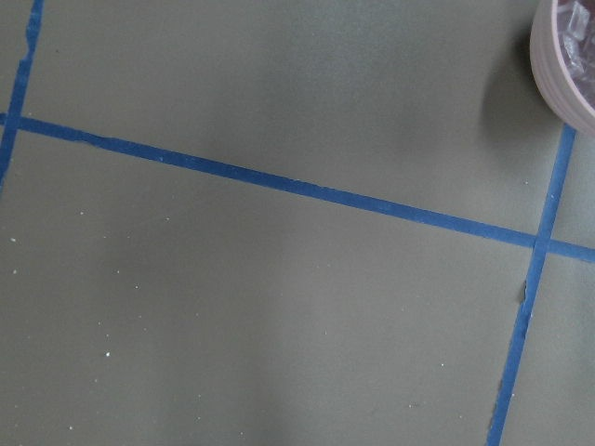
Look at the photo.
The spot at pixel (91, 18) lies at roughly 31.2 cm from the camera.
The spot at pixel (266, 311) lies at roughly 31.7 cm from the camera.
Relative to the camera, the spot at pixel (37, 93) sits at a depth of 31.3 cm.
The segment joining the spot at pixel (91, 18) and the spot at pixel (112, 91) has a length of 5.5 cm.
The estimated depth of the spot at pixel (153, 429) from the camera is 31.9 cm.
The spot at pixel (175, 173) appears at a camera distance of 31.5 cm.
